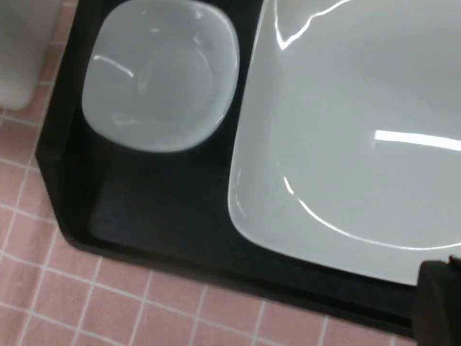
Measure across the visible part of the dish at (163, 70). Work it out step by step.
Real size ≈ 12.7 cm
Opposite edges: (89, 60), (235, 88)
Size in the image = √((235 - 89)² + (88 - 60)²) = 149 px
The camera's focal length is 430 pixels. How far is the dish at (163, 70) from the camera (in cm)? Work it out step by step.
Distance from the camera = focal length × real size / size in the image = 430 × 12.7 / 149 = 36.7 cm
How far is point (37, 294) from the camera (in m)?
0.376
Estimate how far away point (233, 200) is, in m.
0.342
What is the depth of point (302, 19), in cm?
35.5
